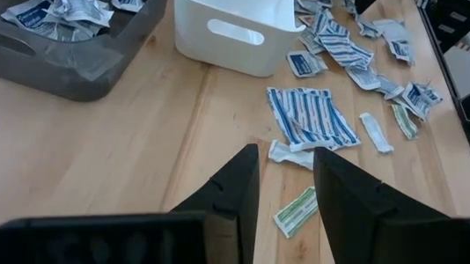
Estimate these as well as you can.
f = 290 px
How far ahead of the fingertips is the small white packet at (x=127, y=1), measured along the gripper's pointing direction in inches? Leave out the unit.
10.1

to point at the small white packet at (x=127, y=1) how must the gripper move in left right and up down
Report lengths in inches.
left by 6.7, up by 2.4

